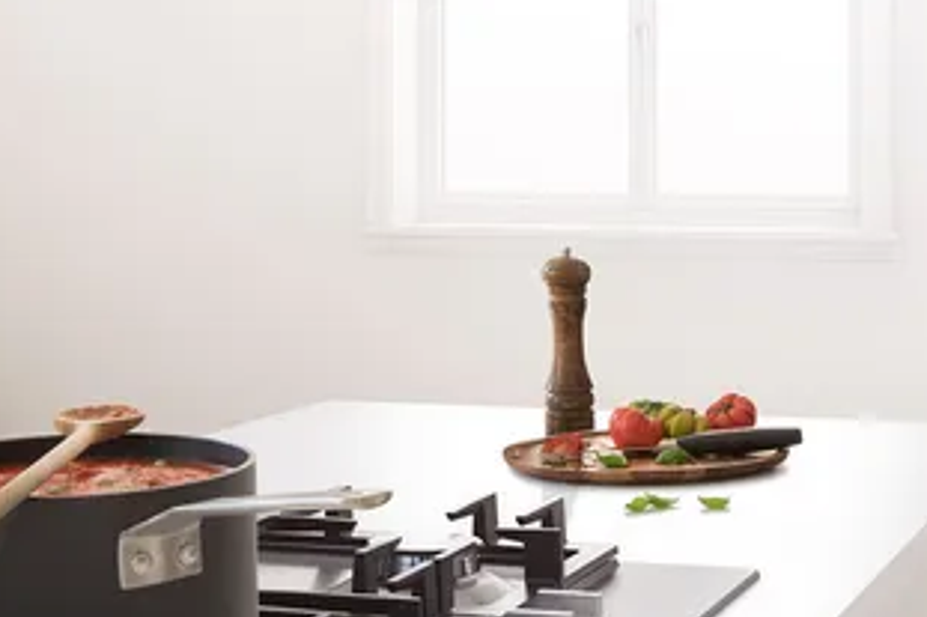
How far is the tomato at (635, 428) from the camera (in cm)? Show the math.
Edges: (607, 429), (664, 429)
Physical size ≈ 5.3 cm
Size in the image = 664 - 607 = 57 px
Focal length ≈ 2300 px
Depth = focal length * physical size / size in the image = 2300 * 5.3 / 57 = 213.9 cm
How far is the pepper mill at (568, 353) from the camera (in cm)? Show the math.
Edges: (566, 247), (570, 432)
Physical size ≈ 18.2 cm
Size in the image = sqrt((570 - 566)^2 + (432 - 247)^2) = 185 px
Depth = focal length * physical size / size in the image = 2300 * 18.2 / 185 = 226.3 cm
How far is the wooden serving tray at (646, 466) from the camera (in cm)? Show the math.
Edges: (502, 454), (781, 464)
Physical size ≈ 25.1 cm
Size in the image = sqrt((781 - 502)^2 + (464 - 454)^2) = 279 px
Depth = focal length * physical size / size in the image = 2300 * 25.1 / 279 = 206.9 cm
